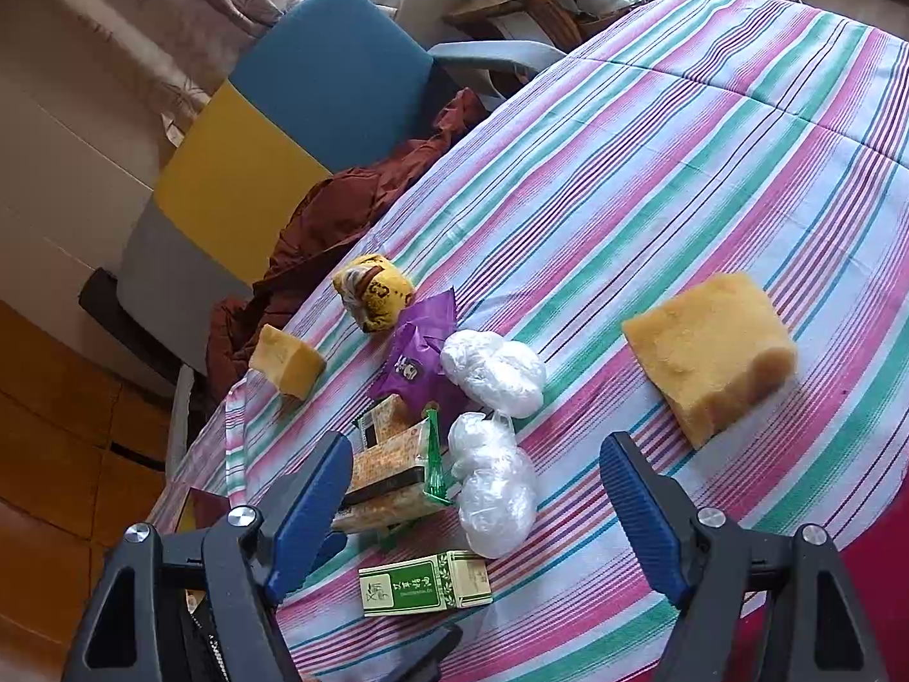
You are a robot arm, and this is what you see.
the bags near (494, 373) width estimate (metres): 0.04
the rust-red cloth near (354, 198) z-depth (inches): 22
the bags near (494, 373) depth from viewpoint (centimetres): 21
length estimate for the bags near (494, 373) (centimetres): 7
